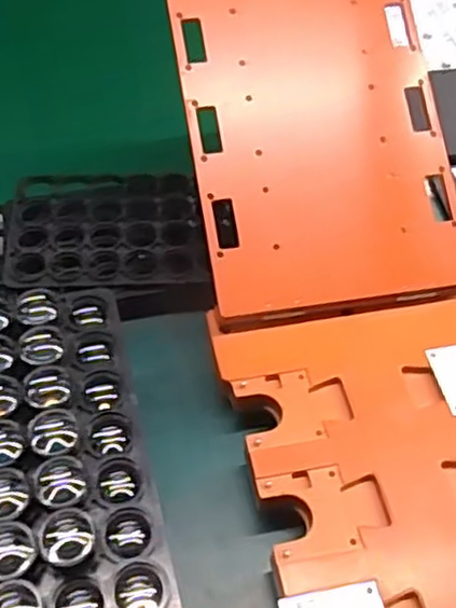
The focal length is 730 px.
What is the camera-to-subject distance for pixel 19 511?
29.5 centimetres

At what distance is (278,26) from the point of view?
45.9 centimetres

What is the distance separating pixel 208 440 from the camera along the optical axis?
425 millimetres

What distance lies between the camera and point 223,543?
39.0 cm

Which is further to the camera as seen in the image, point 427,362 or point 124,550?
point 427,362

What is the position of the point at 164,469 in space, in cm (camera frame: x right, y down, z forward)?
(-3.6, 9.3, 40.8)

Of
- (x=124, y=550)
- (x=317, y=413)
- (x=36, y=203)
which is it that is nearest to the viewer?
(x=124, y=550)

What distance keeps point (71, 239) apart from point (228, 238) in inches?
4.40

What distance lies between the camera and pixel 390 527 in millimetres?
366

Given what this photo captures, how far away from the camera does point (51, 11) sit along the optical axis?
849 mm

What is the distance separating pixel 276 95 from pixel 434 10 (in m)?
0.319

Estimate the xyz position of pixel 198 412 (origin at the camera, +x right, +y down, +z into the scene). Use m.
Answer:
(-0.018, 0.065, 0.436)

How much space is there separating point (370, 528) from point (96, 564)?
0.141 m

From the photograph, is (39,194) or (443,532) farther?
(39,194)

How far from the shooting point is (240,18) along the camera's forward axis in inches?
17.95

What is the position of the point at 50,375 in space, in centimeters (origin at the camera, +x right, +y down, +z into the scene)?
(-8.1, 3.3, 33.0)

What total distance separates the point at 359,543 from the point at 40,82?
72.9cm

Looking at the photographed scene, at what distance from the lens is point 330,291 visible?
43.2cm

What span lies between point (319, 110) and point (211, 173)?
81 mm

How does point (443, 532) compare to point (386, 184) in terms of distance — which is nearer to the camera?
point (443, 532)

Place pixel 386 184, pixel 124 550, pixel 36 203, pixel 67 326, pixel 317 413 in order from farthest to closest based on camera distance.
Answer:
pixel 36 203
pixel 386 184
pixel 317 413
pixel 67 326
pixel 124 550

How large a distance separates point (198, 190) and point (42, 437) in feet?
0.599

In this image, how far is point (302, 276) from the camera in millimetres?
430
